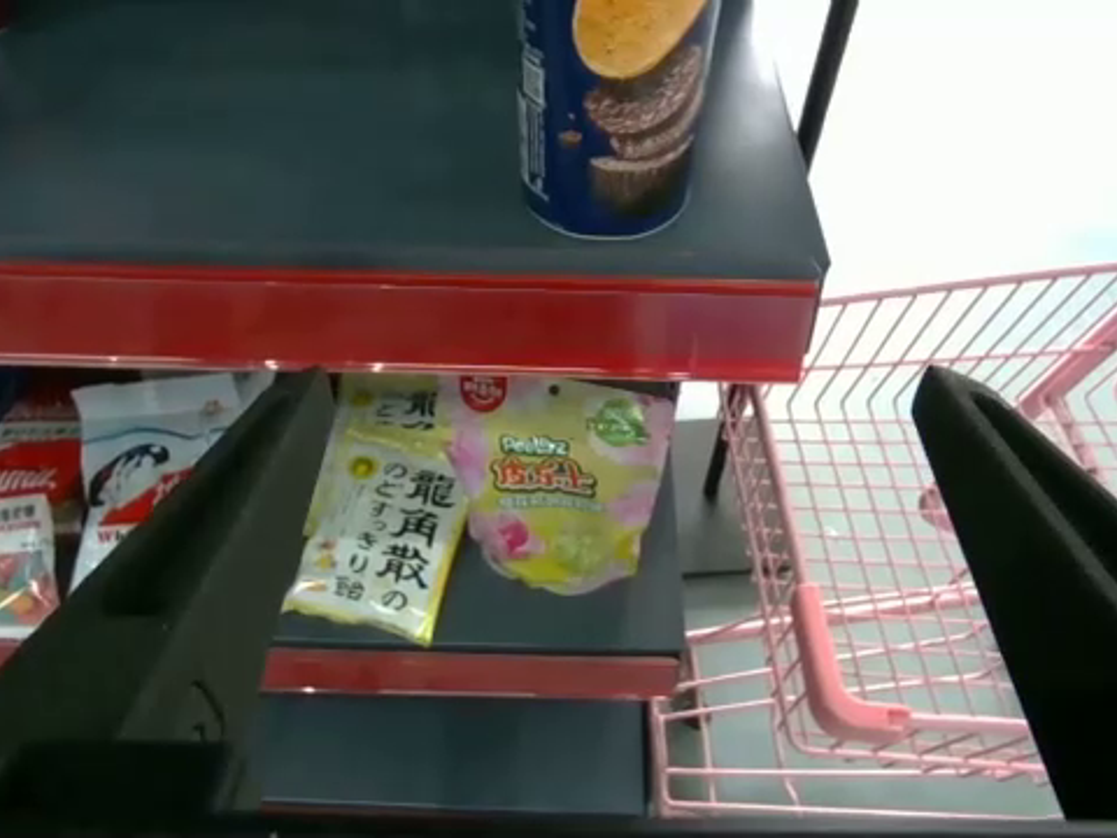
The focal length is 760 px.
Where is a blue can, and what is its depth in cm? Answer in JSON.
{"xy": [617, 54], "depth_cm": 22.2}
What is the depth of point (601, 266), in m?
0.272
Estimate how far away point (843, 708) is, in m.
0.382
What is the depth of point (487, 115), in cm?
33.4
